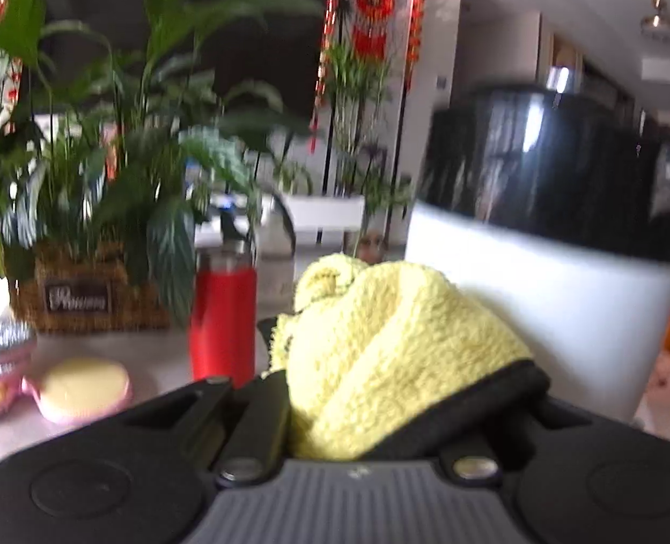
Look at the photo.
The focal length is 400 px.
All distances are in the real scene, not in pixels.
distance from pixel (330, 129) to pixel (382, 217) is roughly sixty-nine centimetres
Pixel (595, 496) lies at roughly five centimetres from the camera.
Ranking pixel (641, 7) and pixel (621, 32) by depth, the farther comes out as pixel (621, 32).
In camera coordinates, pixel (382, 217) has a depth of two hundred sixty-seven centimetres.
